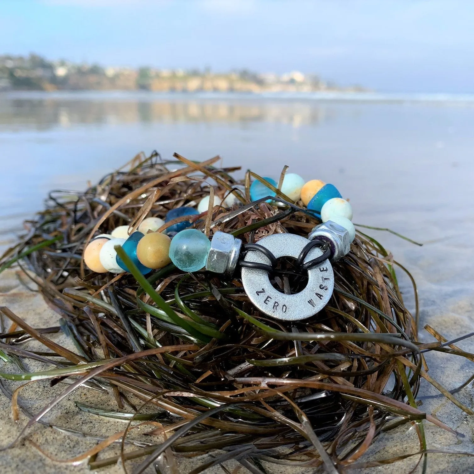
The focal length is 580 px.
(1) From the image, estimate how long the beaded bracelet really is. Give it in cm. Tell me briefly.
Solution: About 6.9cm, I think.
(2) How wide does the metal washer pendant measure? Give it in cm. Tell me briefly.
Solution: roughly 2.3cm
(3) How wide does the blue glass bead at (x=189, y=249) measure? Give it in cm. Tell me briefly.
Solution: Looks like 1.1cm.
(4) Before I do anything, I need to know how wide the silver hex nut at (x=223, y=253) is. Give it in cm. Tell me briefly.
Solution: My estimate is 1.0cm.
